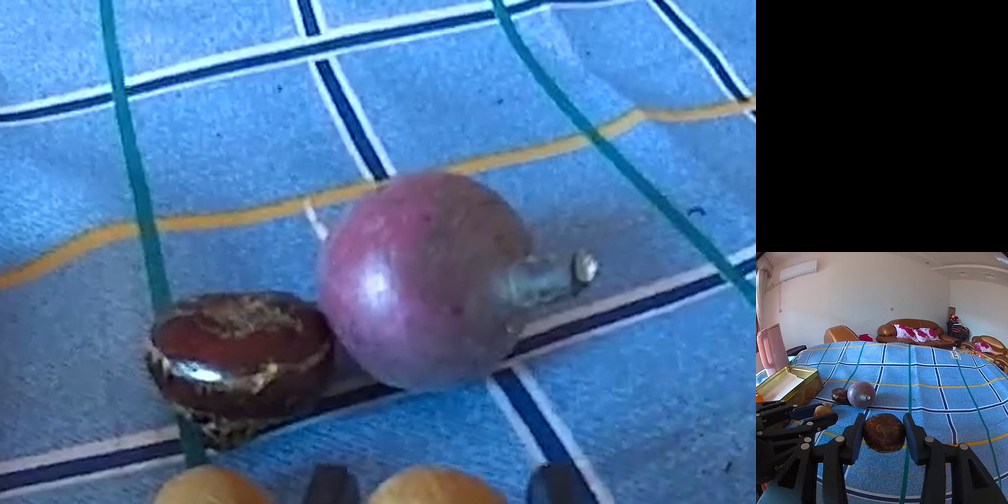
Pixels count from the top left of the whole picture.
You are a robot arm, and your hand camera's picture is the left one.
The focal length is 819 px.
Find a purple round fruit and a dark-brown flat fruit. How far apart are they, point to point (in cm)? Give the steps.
Purple round fruit: pixel (426, 281), depth ~ 16.9 cm
Dark-brown flat fruit: pixel (239, 357), depth ~ 16.5 cm
Gap in the image plane ~ 4.2 cm
Depth gap = 16.9 - 16.5 = 0.4 cm
Distance = sqrt(gap in the image plane**2 + depth gap**2) = sqrt(4.2**2 + 0.4**2) = 4.2 cm
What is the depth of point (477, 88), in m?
0.301
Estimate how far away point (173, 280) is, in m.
0.219
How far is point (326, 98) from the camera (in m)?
0.289
